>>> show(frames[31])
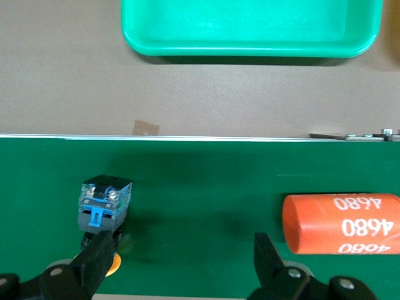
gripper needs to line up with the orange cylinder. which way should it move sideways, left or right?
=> right
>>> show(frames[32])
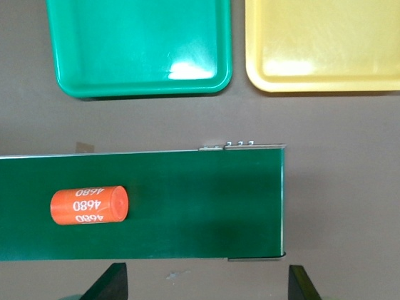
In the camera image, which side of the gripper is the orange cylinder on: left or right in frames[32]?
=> left
